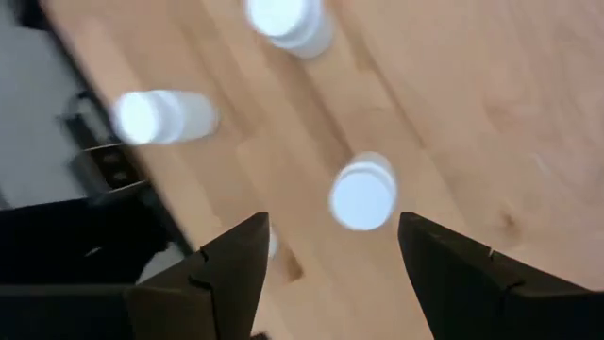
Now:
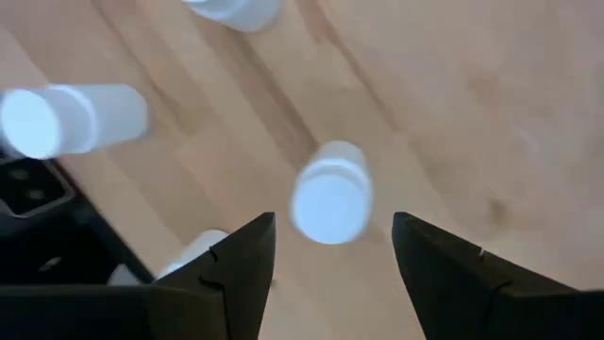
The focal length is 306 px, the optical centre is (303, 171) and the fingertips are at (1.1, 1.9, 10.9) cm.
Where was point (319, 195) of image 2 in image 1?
[355, 188]
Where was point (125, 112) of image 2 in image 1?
[200, 115]
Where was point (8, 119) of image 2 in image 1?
[125, 111]
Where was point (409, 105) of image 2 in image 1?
[434, 126]
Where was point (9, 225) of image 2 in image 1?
[99, 196]
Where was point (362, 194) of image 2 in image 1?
[389, 192]
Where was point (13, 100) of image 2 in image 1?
[130, 98]
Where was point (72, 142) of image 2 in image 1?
[165, 132]
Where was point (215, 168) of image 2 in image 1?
[265, 167]
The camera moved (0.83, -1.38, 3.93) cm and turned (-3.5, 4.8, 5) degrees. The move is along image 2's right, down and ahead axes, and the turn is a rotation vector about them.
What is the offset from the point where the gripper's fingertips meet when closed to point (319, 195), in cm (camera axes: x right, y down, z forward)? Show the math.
In image 1: (355, 188)
Lens distortion: small
With the camera's turn undone = (355, 188) rotated by (3.5, -4.8, -5) degrees = (329, 166)
Disparity in y = 166 - 195 = -29 px
Pixels from centre = 166 - 171 = -5 px
Depth = (focal length * move down - pixels from centre * move ahead) / disparity = (306 * (-1.38) - (-5) * 3.93) / (-29) = (-422.28 - (-19.65)) / (-29) = -402.63 / (-29) = 13.9 cm
Right of the camera = (x - centre x) * depth / focal length = (319 - 303) * 13.9 / 306 = 0.7 cm
Down from the camera = (y - centre y) * depth / focal length = (195 - 171) * 13.9 / 306 = 1.1 cm
From the fingertips = (right, down, depth) - fingertips = (0.7, 1.1, 13.9) - (1.1, 1.9, 10.9) = (-0.4, -0.8, 3.0) cm
Between the fingers? no
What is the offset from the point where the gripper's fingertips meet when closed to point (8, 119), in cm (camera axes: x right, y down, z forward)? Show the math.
In image 1: (125, 111)
Lens distortion: small
With the camera's turn undone = (125, 111) rotated by (3.5, -4.8, -5) degrees = (80, 106)
Disparity in x = 80 - 8 = 72 px
Pixels from centre = 80 - 303 = -223 px
Depth = (focal length * move right - pixels from centre * move ahead) / disparity = (306 * 0.83 - (-223) * 3.93) / 72 = (253.98 - (-876.39)) / 72 = 1130.37 / 72 = 15.7 cm
Right of the camera ~ -15.3 cm
Down from the camera ~ -2.7 cm
From the fingertips = (right, down, depth) - fingertips = (-15.3, -2.7, 15.7) - (1.1, 1.9, 10.9) = (-16.4, -4.6, 4.8) cm
Between the fingers? no
